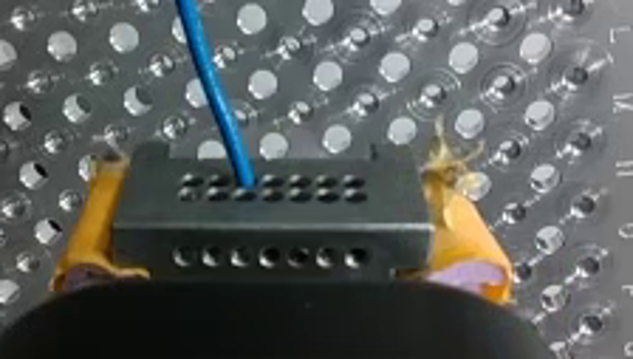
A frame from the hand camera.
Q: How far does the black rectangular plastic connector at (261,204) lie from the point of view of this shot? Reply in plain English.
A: About 12.0 centimetres.
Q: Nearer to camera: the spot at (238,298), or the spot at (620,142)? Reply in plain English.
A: Should be the spot at (238,298).
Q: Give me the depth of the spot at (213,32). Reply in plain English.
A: 25.1 centimetres or so.
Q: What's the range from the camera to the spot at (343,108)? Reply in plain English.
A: It's roughly 25.6 centimetres from the lens.
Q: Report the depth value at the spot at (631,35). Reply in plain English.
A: 24.3 centimetres.
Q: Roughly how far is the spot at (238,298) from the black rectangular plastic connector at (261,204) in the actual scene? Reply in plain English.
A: About 3.5 centimetres.
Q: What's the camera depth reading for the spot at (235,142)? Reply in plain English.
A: It's roughly 12.5 centimetres from the lens.
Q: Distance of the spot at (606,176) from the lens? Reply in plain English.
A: Approximately 25.8 centimetres.
